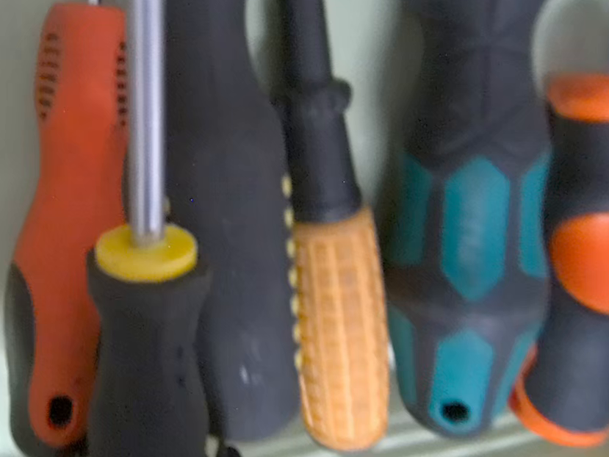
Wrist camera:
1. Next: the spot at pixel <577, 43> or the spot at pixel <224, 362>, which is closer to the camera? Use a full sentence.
In the depth comparison of the spot at pixel <577, 43> and the spot at pixel <224, 362>, the closer one is the spot at pixel <224, 362>.
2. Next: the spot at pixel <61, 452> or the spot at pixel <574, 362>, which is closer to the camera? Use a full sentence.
In the depth comparison of the spot at pixel <61, 452> and the spot at pixel <574, 362>, the closer one is the spot at pixel <61, 452>.
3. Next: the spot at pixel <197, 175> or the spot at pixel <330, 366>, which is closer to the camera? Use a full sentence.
In the depth comparison of the spot at pixel <197, 175> and the spot at pixel <330, 366>, the closer one is the spot at pixel <197, 175>.
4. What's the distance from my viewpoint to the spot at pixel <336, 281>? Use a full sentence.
The spot at pixel <336, 281> appears at a camera distance of 11.2 cm.
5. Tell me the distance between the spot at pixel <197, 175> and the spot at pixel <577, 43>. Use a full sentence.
The segment joining the spot at pixel <197, 175> and the spot at pixel <577, 43> has a length of 9.3 cm.
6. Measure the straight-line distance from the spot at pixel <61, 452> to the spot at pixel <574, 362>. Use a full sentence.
The distance of the spot at pixel <61, 452> from the spot at pixel <574, 362> is about 11.3 cm.
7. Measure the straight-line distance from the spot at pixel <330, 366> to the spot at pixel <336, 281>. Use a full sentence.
Going straight from the spot at pixel <330, 366> to the spot at pixel <336, 281> covers 1.9 cm.
